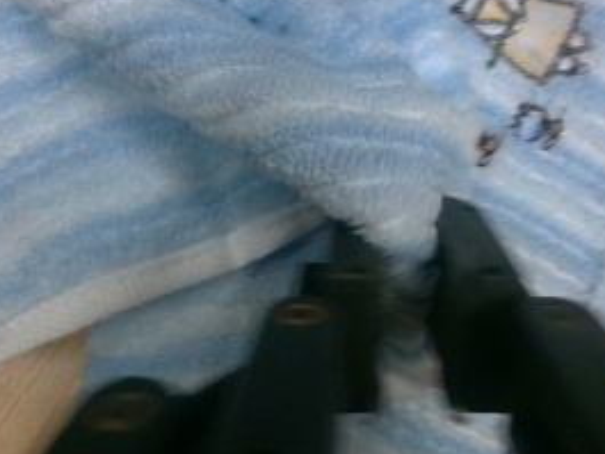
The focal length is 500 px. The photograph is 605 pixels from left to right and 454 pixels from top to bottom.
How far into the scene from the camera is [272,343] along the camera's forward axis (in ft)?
0.214

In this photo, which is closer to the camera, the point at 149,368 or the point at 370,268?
the point at 370,268

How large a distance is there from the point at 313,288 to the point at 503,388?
34 mm

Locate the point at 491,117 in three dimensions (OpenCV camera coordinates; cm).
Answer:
(4.4, -2.5, 11.0)

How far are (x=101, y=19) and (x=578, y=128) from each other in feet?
0.357

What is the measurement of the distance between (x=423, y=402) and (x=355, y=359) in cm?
3.8

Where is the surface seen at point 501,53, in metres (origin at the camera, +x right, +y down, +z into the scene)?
(0.048, -0.042, 0.116)

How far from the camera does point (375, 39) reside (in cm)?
9.7

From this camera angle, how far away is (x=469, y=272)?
3.01 inches

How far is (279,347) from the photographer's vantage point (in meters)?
0.064

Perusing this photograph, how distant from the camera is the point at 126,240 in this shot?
10.4 centimetres

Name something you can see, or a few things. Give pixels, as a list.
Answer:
- towel (158, 119)

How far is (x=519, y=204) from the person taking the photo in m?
0.118

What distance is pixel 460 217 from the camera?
0.303 feet

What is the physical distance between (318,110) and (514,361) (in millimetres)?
47

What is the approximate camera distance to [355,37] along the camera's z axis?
97 millimetres

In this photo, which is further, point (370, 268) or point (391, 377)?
point (391, 377)
